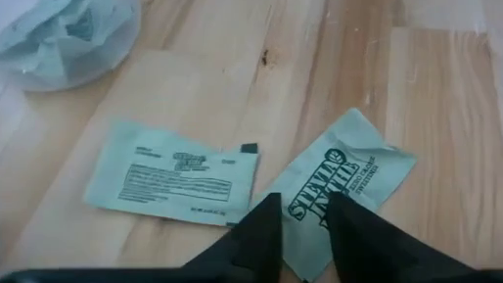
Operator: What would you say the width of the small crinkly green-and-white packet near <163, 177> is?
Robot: The true width of the small crinkly green-and-white packet near <163, 177> is 2.7 cm.
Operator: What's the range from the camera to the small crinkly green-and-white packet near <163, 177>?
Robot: The small crinkly green-and-white packet near <163, 177> sits 10.0 cm from the camera.
